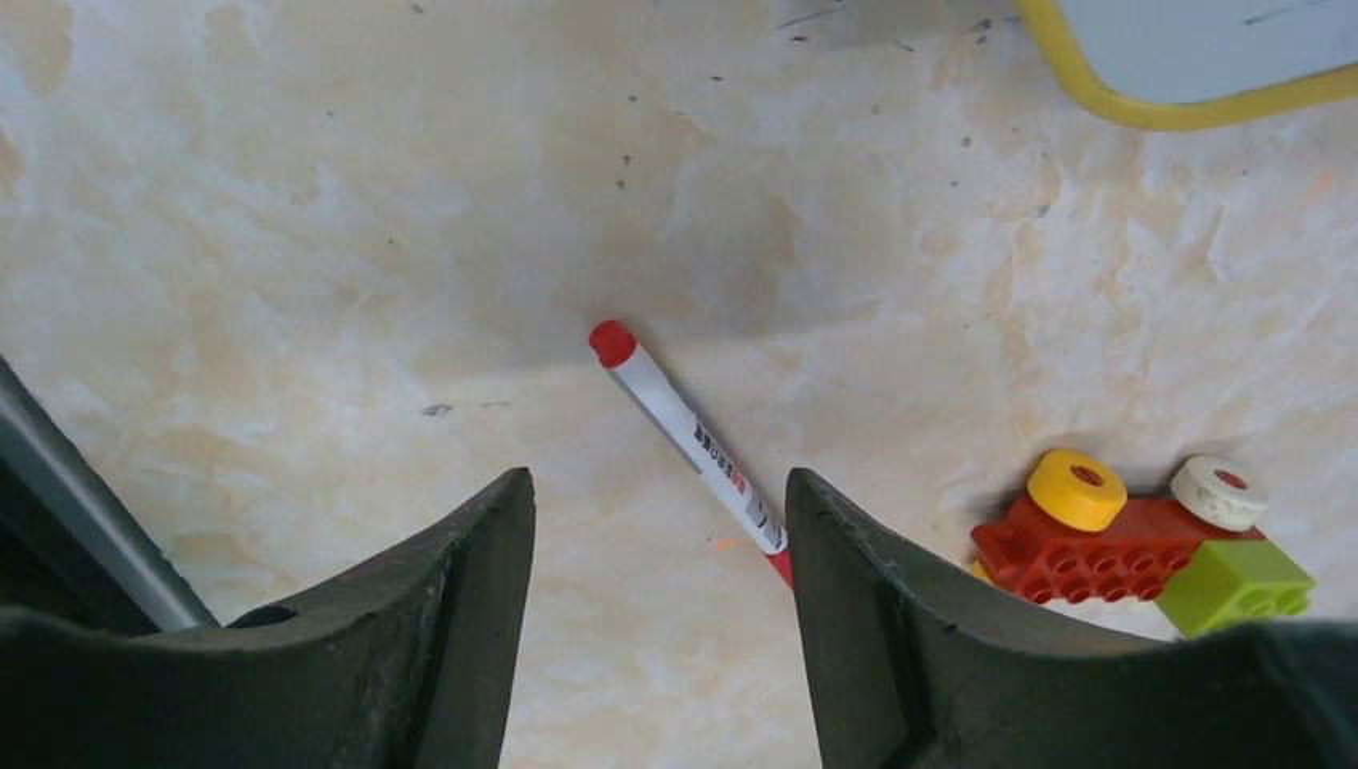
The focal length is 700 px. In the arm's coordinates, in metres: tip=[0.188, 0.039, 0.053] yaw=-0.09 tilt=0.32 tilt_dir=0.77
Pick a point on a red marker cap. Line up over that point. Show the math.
Red marker cap: pixel (610, 337)
Going straight down, the gripper lands at: (632, 387)
Error right in the picture ≈ -0.005 m
Error up in the picture ≈ 0.014 m
Picture right, in the arm's axes = (cos(yaw), sin(yaw)) = (cos(-0.09), sin(-0.09)) = (0.996, -0.090)
Picture up, in the arm's axes = (-sin(yaw), cos(yaw)) = (0.090, 0.996)
Move = error right · picture right + error up · picture up = -0.005 · (0.996, -0.090) + 0.014 · (0.090, 0.996) = (-0.004, 0.014) m
Goal = tip + move = (0.188, 0.039) + (-0.004, 0.014) = (0.184, 0.053) m
Distance to move = √((-0.004)² + 0.014²) = 0.015 m
Lined up before moving (within 0.02 m)? 0.015 < 0.02, so yes
